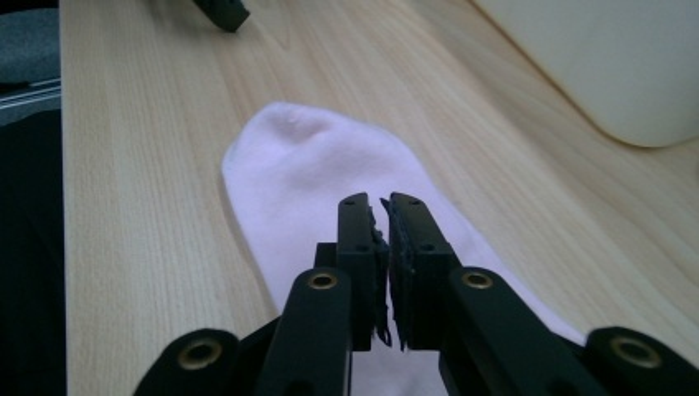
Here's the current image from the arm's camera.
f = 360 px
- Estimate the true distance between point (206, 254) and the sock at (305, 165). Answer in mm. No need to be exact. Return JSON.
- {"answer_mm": 56}
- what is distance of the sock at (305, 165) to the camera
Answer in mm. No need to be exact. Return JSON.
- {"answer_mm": 161}
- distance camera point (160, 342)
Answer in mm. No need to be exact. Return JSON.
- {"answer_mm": 125}
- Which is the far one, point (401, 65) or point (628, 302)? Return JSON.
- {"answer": "point (401, 65)"}
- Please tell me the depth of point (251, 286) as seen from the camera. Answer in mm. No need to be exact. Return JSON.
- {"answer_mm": 138}
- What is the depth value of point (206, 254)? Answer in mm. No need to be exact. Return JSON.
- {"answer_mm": 144}
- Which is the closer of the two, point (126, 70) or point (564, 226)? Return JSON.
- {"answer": "point (564, 226)"}
